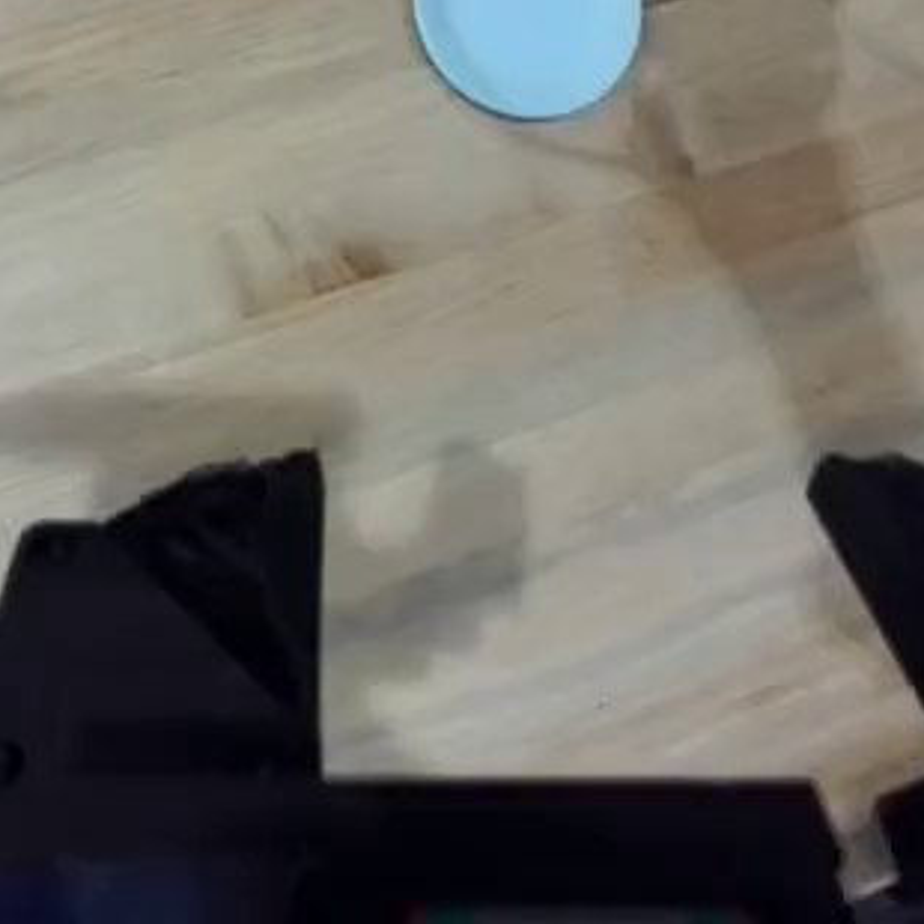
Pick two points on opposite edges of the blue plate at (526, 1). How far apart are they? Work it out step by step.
Actual span ≈ 11.5 cm
Opposite edges: (412, 4), (642, 4)
Span in the image = 642 − 412 = 230 px
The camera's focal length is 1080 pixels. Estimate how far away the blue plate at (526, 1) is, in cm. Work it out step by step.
Depth = focal length × actual span ÷ span in the image = 1080 × 11.5 ÷ 230 = 54.0 cm
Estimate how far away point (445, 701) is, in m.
0.503
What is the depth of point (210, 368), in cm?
49.8
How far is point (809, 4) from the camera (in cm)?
55.8
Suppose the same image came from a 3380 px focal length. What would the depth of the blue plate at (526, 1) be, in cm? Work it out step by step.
Depth = focal length × actual span ÷ span in the image = 3380 × 11.5 ÷ 230 = 169.0 cm
